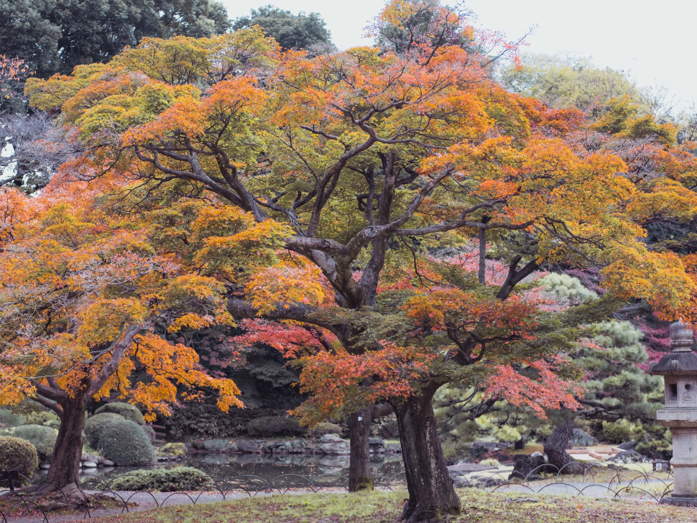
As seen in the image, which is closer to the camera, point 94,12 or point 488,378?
point 488,378

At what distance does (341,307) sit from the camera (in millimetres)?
9343

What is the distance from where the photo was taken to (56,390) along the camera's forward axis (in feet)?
35.6

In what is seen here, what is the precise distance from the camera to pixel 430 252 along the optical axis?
1875cm

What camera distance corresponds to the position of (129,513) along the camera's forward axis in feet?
33.4

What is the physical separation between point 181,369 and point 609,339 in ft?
27.4

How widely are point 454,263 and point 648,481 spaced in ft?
20.7

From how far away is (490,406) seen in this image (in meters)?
15.2

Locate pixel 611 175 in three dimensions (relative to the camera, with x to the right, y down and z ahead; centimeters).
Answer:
(270, -88, 738)

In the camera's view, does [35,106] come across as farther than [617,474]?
Yes

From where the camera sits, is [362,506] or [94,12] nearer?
[362,506]

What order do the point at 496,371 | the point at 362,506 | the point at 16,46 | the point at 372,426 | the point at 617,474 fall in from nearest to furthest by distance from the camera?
the point at 496,371 → the point at 362,506 → the point at 617,474 → the point at 16,46 → the point at 372,426

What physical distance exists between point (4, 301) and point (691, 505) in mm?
8972

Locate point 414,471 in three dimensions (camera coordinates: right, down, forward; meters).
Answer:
(0.80, 2.53, 8.47)

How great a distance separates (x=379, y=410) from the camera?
10.0 meters

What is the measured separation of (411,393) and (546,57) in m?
28.3

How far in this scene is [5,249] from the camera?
9.61 m

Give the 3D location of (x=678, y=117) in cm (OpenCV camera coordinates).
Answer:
(1225, -534, 2682)

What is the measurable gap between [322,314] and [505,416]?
9025 mm

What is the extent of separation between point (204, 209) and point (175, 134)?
3.75ft

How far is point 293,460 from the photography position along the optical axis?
22.3m

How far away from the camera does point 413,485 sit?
8469 millimetres

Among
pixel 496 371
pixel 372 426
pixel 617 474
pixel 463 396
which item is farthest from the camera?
pixel 372 426
